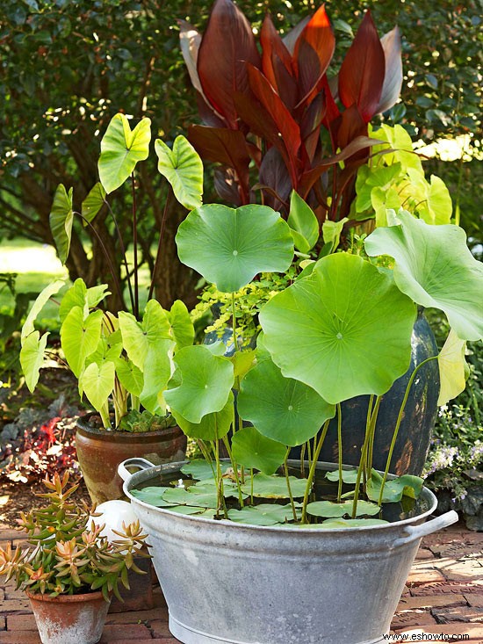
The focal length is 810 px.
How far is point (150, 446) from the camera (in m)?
2.490
